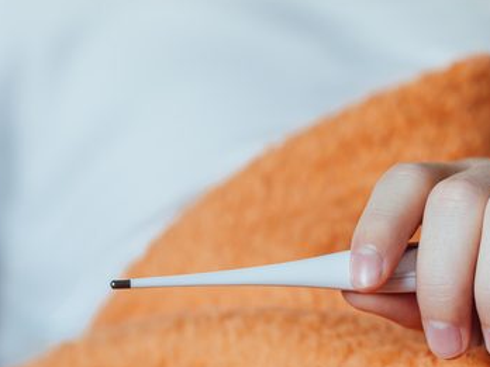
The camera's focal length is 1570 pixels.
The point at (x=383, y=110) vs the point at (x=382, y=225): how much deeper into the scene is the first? 5.6 inches
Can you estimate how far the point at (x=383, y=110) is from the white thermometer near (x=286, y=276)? 6.1 inches
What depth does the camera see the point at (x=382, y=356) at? 18.5 inches
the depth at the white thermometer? 17.1 inches
